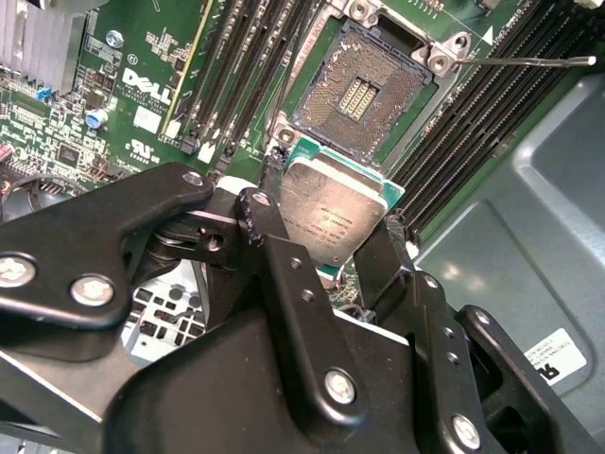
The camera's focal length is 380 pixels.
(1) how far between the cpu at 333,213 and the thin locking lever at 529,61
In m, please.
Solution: 0.092
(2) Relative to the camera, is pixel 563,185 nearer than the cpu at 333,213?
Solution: No
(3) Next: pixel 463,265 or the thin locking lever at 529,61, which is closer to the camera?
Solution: thin locking lever at 529,61
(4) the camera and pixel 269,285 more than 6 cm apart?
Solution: Yes
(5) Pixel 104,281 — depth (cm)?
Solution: 6.5
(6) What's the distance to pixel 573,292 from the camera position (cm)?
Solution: 14.4
